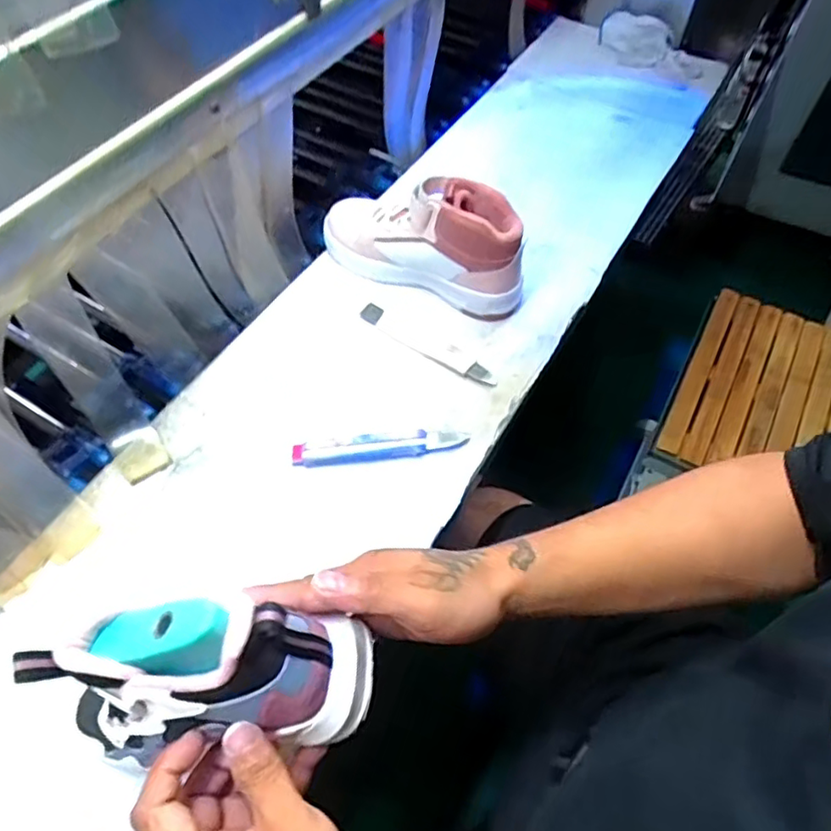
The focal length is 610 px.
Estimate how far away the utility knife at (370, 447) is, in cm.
58.1
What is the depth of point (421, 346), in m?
0.655
